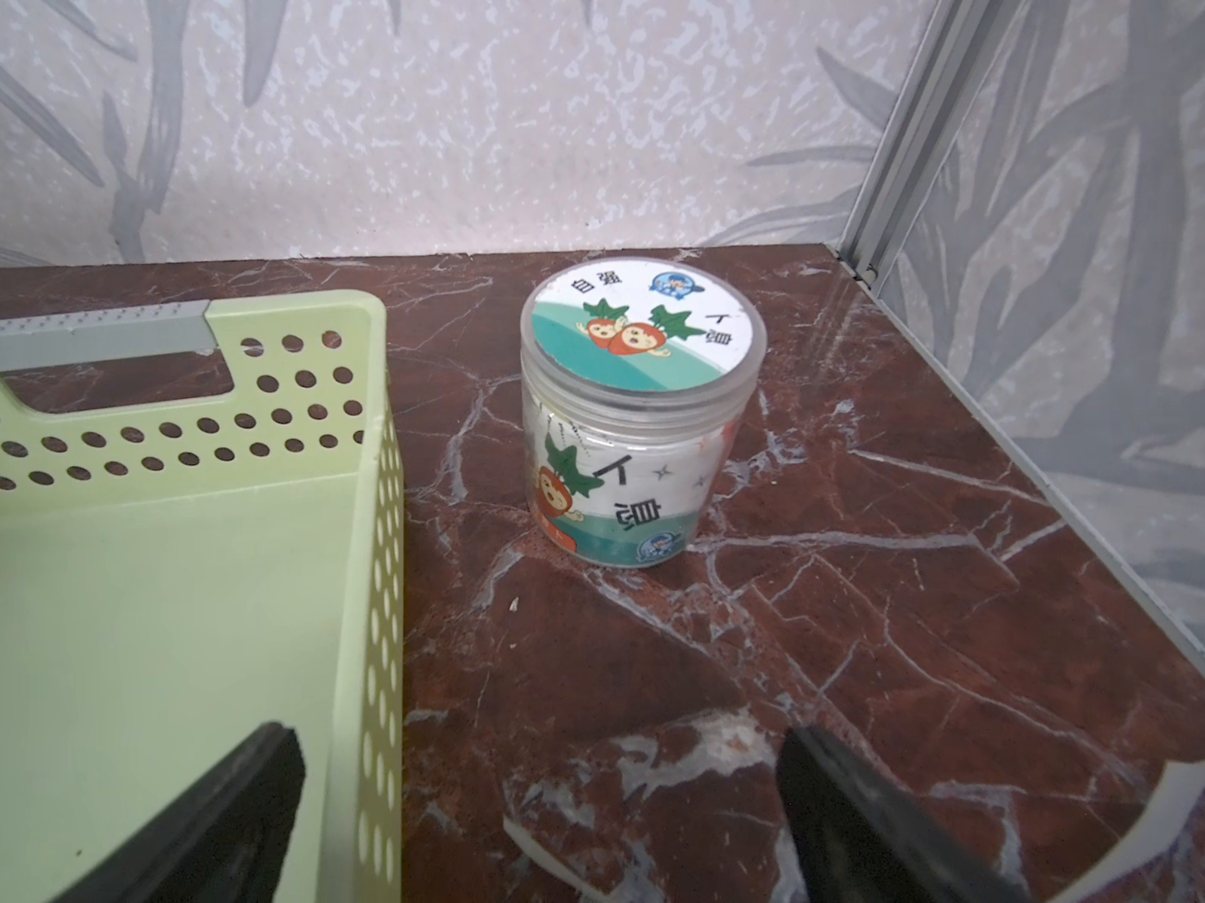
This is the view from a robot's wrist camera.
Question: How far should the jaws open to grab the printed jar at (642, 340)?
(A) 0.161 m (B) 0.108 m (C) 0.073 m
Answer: C

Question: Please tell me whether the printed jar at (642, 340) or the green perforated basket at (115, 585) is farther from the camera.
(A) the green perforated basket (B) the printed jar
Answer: A

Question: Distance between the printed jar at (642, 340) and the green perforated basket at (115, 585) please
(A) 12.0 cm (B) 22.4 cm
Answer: B

